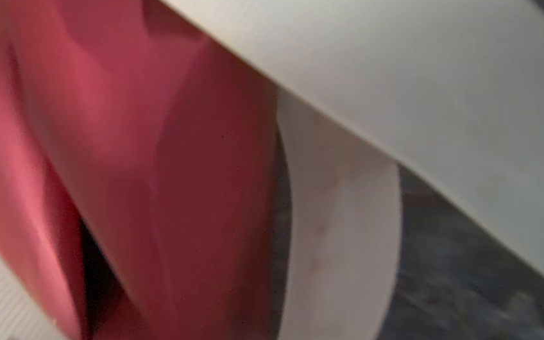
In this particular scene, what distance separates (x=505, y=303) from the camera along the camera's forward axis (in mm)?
99

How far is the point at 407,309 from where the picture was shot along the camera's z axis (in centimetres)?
10.6

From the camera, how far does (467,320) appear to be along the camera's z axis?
0.336ft

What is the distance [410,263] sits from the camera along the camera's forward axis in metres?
0.103

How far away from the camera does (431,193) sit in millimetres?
99

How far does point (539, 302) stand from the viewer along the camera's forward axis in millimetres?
97

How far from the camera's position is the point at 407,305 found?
0.106m
